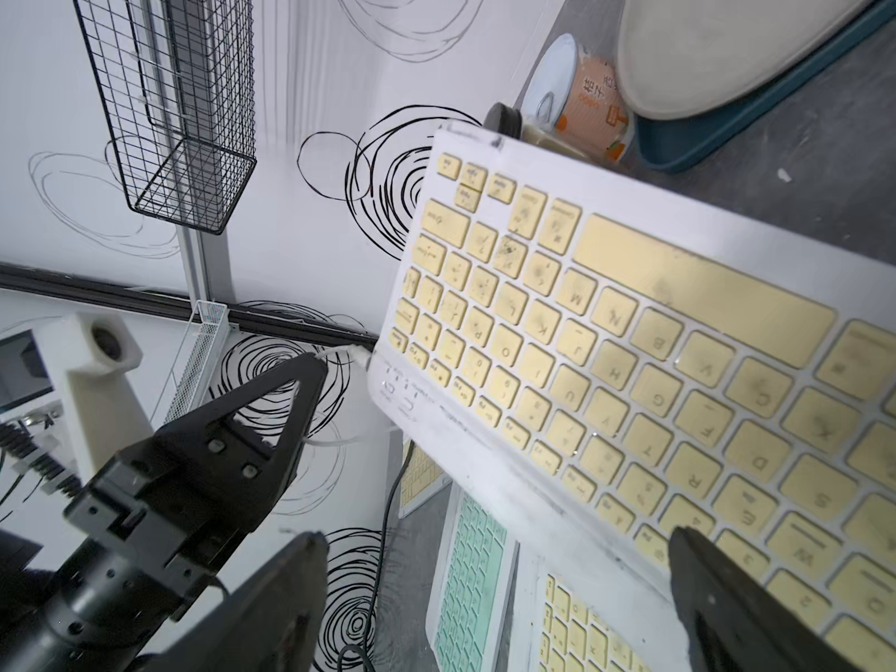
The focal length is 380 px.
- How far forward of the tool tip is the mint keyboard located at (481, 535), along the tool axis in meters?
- 0.174 m
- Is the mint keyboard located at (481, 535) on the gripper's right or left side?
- left
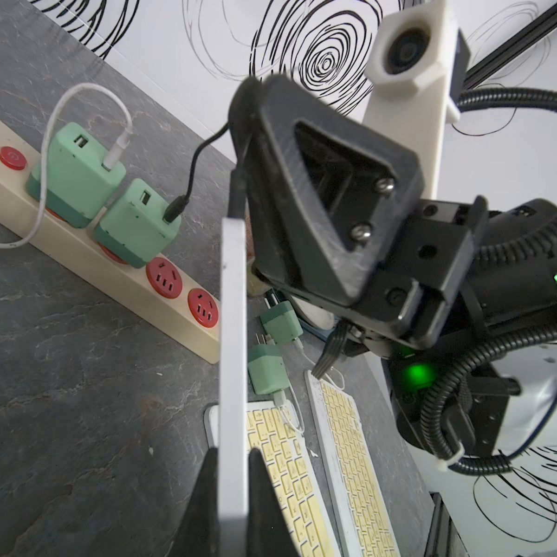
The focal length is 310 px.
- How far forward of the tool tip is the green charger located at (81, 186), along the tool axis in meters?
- 0.129 m
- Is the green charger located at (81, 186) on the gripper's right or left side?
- left
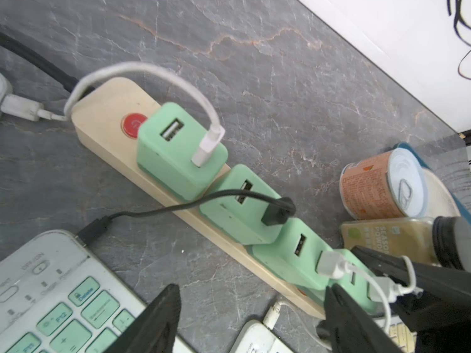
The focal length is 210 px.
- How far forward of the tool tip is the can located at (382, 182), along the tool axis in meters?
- 0.128 m
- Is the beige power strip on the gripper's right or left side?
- left
